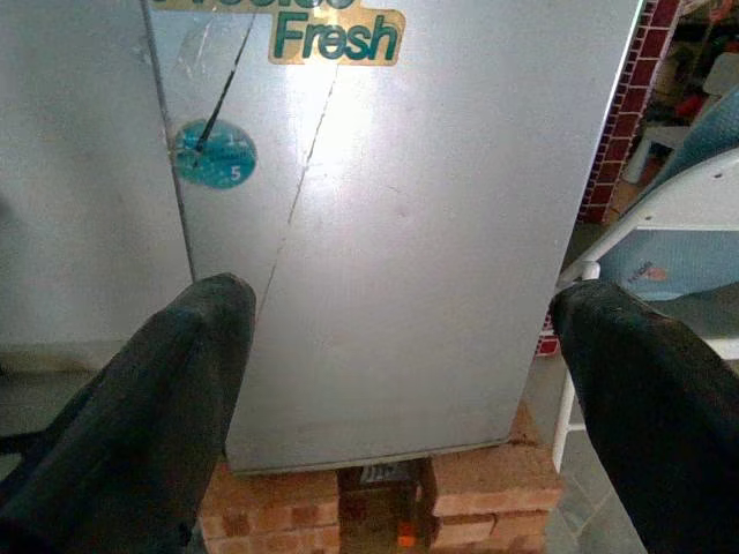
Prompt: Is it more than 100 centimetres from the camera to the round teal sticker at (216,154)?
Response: Nope

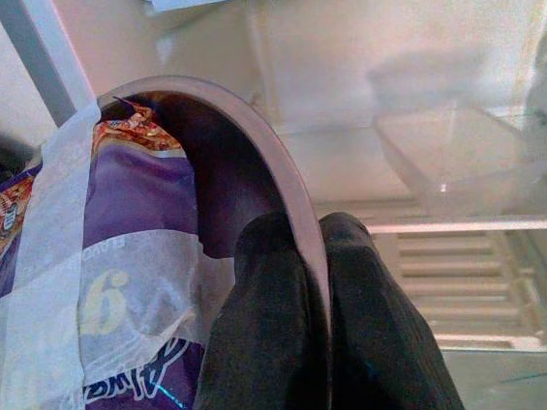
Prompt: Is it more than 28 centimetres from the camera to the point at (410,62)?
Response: Yep

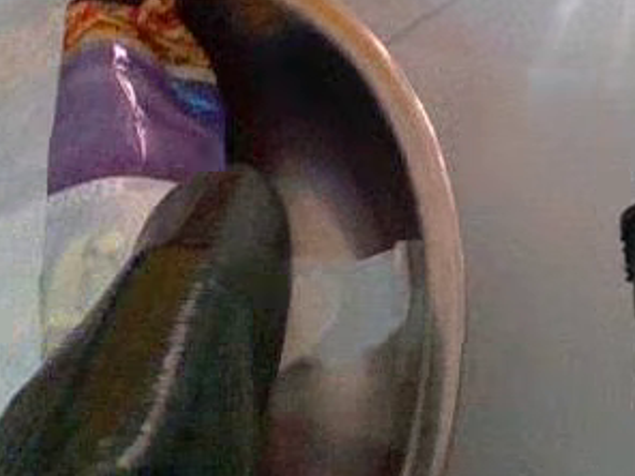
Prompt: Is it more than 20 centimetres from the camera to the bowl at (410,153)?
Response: Nope

